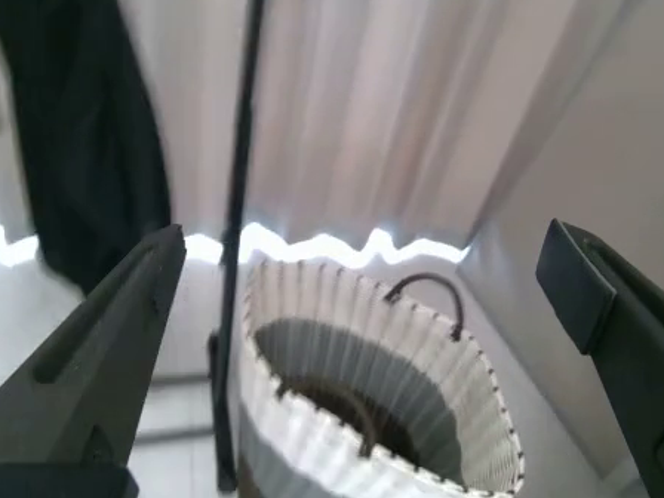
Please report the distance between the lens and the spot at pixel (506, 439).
Looks like 700 mm.
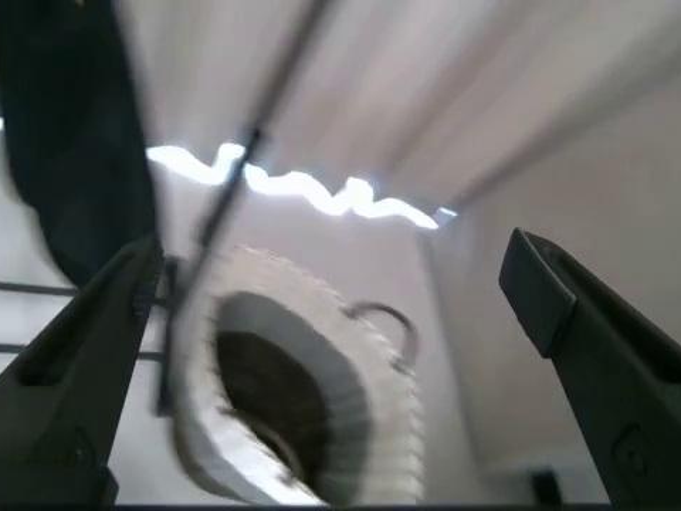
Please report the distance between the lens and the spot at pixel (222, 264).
Looks like 888 mm.
